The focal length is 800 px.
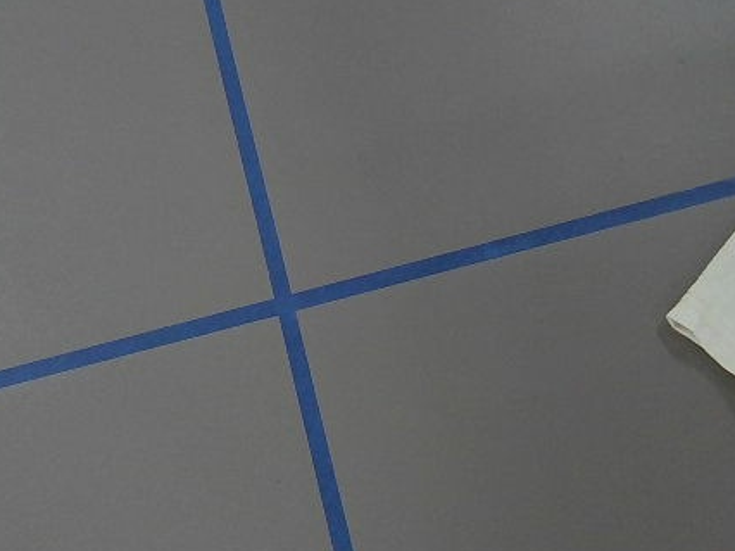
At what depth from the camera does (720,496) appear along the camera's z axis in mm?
416

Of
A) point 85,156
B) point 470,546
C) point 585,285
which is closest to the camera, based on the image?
point 470,546

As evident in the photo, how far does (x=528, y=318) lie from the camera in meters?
0.442

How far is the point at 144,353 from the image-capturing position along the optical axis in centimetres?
44.6

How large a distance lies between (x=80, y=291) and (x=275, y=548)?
181mm

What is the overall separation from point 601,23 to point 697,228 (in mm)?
135

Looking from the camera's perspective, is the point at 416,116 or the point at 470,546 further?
the point at 416,116

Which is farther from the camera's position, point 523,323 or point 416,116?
point 416,116

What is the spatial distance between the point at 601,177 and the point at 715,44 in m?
0.107

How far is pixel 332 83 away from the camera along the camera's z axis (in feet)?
1.575

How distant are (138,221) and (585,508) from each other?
292mm

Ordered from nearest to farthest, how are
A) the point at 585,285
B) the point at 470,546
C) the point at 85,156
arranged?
the point at 470,546 → the point at 585,285 → the point at 85,156

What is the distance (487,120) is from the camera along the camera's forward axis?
1.542 ft

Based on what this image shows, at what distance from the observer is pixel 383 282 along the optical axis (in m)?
0.450

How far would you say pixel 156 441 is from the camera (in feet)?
1.423

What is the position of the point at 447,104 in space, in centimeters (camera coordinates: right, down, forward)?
(4.7, -10.0, 47.4)

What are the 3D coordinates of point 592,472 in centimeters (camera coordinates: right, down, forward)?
(11.7, 10.2, 42.1)

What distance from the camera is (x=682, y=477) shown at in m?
0.419

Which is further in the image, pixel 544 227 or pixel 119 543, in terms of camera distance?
pixel 544 227

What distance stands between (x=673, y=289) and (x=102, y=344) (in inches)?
12.49

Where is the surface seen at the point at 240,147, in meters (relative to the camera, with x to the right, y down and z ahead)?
(-0.075, -0.076, 0.473)

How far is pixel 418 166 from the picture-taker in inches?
18.32

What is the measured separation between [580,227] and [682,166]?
68mm
